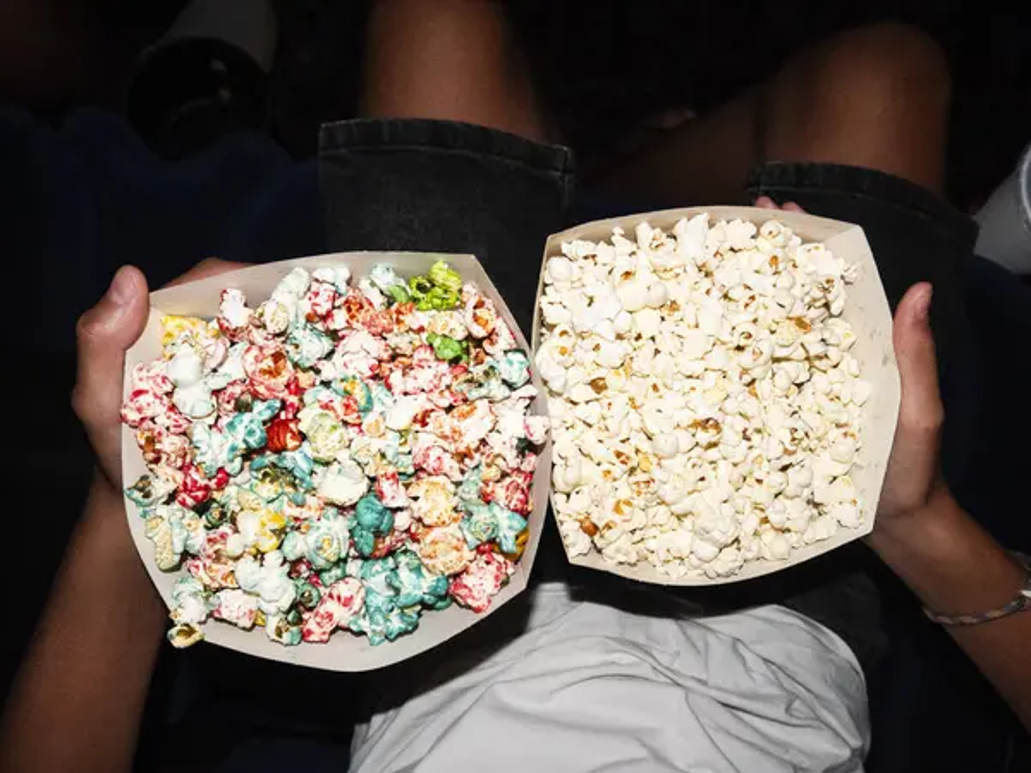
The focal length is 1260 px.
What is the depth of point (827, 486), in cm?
56.0
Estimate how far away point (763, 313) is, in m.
0.522
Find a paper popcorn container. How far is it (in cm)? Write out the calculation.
Position in the image: (342, 641)
Endpoints: (256, 267), (390, 662)
Size in the image = √((390 - 256)² + (662 - 267)²) = 417 px
Real size ≈ 17.8 cm
Distance from the camera = focal length · real size / size in the image = 1260 · 17.8 / 417 = 53.8 cm
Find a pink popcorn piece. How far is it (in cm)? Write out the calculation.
Position in the image: (481, 581)
Endpoints: (457, 602), (507, 559)
Size in the image = √((507 - 457)² + (602 - 559)²) = 66 px
Real size ≈ 2.8 cm
Distance from the camera = focal length · real size / size in the image = 1260 · 2.8 / 66 = 53.5 cm
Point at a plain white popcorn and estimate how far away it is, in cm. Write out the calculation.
Position in the image: (701, 394)
Endpoints: (681, 222), (719, 576)
Size in the image = √((719 - 681)² + (576 - 222)²) = 356 px
Real size ≈ 15.1 cm
Distance from the camera = focal length · real size / size in the image = 1260 · 15.1 / 356 = 53.4 cm
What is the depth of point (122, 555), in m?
0.609
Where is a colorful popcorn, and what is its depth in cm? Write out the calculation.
Position in the image: (335, 454)
Endpoints: (143, 516), (535, 392)
Size in the image = √((535 - 143)² + (516 - 392)²) = 411 px
Real size ≈ 16.8 cm
Distance from the camera = focal length · real size / size in the image = 1260 · 16.8 / 411 = 51.5 cm
